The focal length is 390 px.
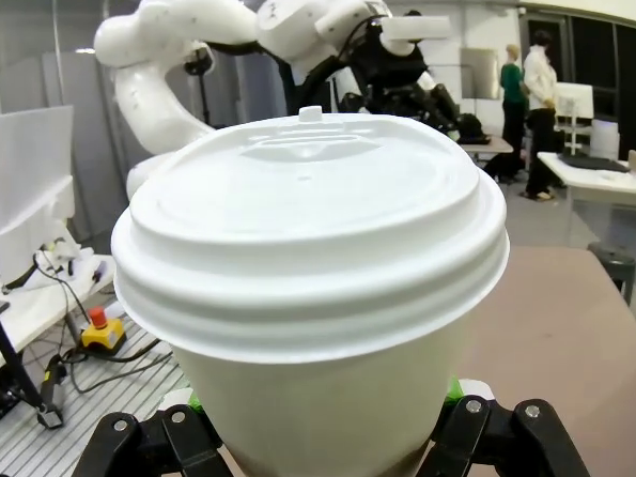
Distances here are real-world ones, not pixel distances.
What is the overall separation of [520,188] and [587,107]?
4.785 ft

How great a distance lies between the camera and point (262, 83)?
463.3 cm

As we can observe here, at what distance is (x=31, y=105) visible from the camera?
230.8cm

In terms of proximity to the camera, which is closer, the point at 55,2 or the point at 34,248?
the point at 34,248

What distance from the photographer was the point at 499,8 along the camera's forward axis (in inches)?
188.71

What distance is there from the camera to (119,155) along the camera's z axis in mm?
3347

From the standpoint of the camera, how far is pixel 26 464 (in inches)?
17.67

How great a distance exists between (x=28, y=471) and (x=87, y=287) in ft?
1.595

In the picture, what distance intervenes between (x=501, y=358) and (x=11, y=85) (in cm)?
327.3

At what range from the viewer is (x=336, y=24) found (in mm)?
402

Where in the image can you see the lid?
(310, 221)

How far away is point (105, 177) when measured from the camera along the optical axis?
3228mm

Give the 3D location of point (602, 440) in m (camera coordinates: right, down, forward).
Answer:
(0.307, 0.211, 0.295)

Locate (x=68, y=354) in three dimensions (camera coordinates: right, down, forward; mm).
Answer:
(-587, 269, 758)

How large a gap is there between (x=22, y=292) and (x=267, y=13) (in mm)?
937

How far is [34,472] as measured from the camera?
439 mm

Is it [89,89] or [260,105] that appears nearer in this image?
[89,89]
